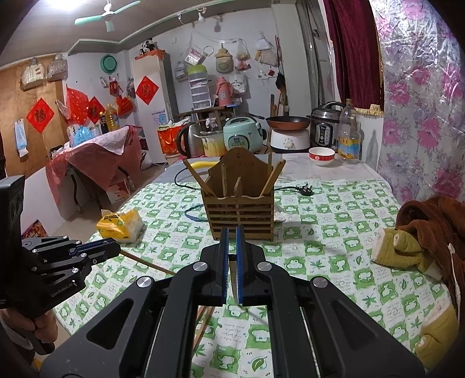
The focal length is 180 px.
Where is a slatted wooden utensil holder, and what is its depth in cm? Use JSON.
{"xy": [238, 193], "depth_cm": 34.4}
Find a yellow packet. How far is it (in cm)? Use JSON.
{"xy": [123, 227], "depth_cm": 39.2}
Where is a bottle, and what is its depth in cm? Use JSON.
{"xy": [349, 135], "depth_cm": 64.5}
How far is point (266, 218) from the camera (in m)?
0.36
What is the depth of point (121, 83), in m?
2.25
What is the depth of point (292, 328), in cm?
4.1
